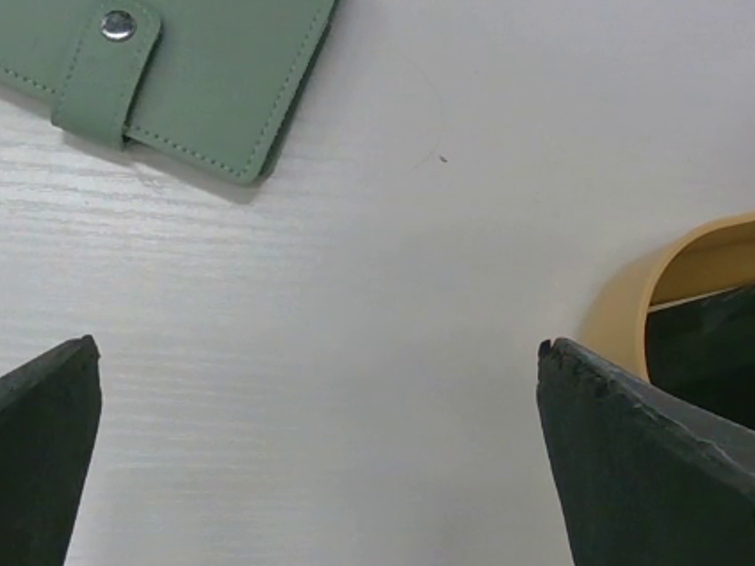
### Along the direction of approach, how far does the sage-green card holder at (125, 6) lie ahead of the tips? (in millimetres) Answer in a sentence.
Counting only the direction the gripper points, the sage-green card holder at (125, 6) is ahead of the jaw tips by 117 millimetres.

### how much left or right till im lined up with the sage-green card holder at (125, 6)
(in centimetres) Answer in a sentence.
The left/right displacement of the sage-green card holder at (125, 6) relative to the tool tip is 5.6 centimetres to the left.

